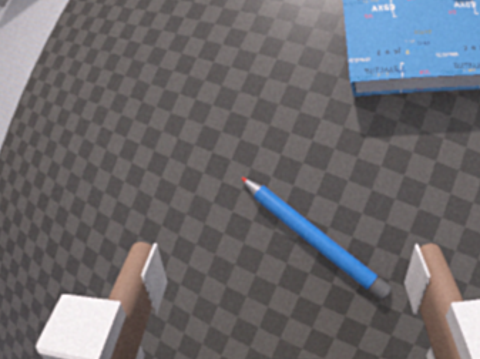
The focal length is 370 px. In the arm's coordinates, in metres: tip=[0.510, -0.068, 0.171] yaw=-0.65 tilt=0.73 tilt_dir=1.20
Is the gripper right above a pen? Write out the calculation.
Pen: at (319, 240)
Spot straight below the gripper: (325, 254)
Offset right in the picture ≈ -0.004 m
Offset up in the picture ≈ 0.008 m
Picture right, in the arm's axes = (cos(yaw), sin(yaw)) = (cos(-0.65), sin(-0.65)) = (0.796, -0.605)
Picture up, in the arm's axes = (-sin(yaw), cos(yaw)) = (0.605, 0.796)
Move = offset right × picture right + offset up × picture up = -0.004 × (0.796, -0.605) + 0.008 × (0.605, 0.796) = (0.002, 0.009) m
Goal = tip + move = (0.510, -0.068) + (0.002, 0.009) = (0.512, -0.059) m
Distance to move = √(0.002² + 0.009²) = 0.009 m
Lined up (within 0.02 m)? 0.009 < 0.02, so yes
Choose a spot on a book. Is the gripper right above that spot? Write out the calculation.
Book: at (419, 9)
Spot straight below the gripper: (325, 254)
Offset right in the picture ≈ 0.065 m
Offset up in the picture ≈ 0.150 m
Picture right, in the arm's axes = (cos(yaw), sin(yaw)) = (cos(-0.65), sin(-0.65)) = (0.796, -0.605)
Picture up, in the arm's axes = (-sin(yaw), cos(yaw)) = (0.605, 0.796)
Move = offset right × picture right + offset up × picture up = 0.065 × (0.796, -0.605) + 0.150 × (0.605, 0.796) = (0.142, 0.080) m
Goal = tip + move = (0.510, -0.068) + (0.142, 0.080) = (0.652, 0.012) m
Distance to move = √(0.142² + 0.080²) = 0.163 m
Lined up (within 0.02 m)? 0.163 ≥ 0.02, so no
